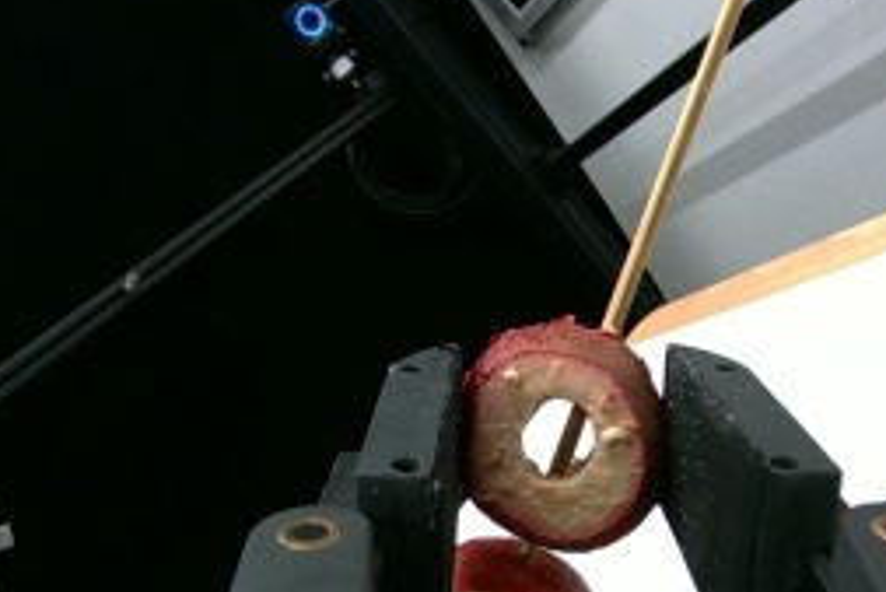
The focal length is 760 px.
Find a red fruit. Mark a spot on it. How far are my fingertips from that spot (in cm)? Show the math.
Where the fingertips would meet: pixel (562, 411), depth ~ 11.2 cm
Red fruit: pixel (558, 359), depth ~ 9.4 cm
Ahead = object depth - fingertip depth = 9.4 - 11.2 = -1.8 cm
Right of the fingertips ~ -0.2 cm
Down from the fingertips ~ -0.7 cm
Straight-line distance = sqrt(ahead**2 + right**2 + down**2) = sqrt((-1.8)**2 + (-0.2)**2 + (-0.7)**2) = 1.9 cm
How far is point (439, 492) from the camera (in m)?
0.076
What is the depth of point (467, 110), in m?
1.450
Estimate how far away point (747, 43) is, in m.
1.449
